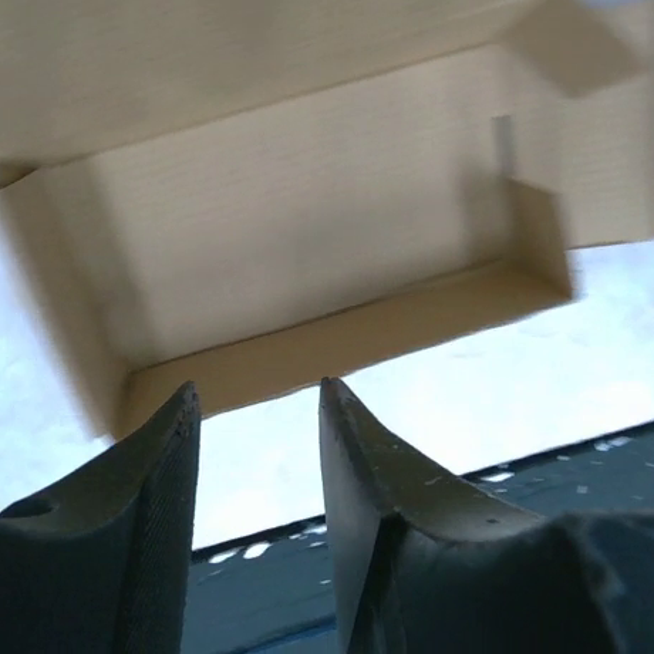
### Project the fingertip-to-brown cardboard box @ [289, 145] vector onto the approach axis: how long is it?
about 0.123 metres

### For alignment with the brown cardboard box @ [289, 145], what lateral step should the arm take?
0.010 metres to the right

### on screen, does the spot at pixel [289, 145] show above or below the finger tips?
above

